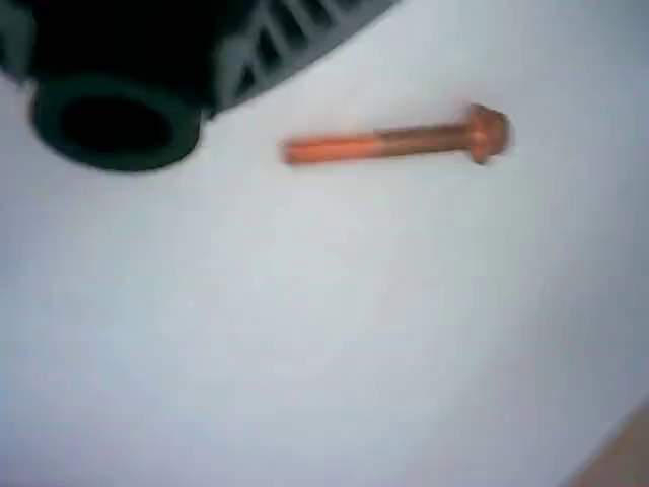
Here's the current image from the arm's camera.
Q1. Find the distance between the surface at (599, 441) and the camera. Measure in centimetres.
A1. 22.0 cm

